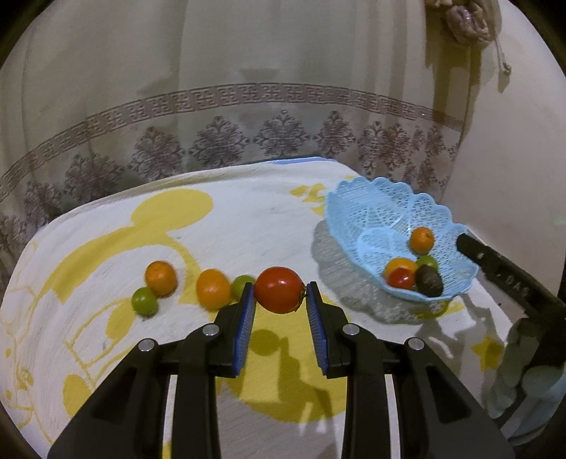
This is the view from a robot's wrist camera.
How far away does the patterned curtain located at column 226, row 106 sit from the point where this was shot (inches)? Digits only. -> 15.9
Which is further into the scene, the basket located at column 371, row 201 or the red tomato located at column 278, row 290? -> basket
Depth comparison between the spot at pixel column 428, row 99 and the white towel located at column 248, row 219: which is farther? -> spot at pixel column 428, row 99
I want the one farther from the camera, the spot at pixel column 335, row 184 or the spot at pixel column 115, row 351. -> spot at pixel column 335, row 184
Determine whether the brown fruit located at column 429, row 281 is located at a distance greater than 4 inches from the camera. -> Yes
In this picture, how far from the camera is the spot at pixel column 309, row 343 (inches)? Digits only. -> 7.1
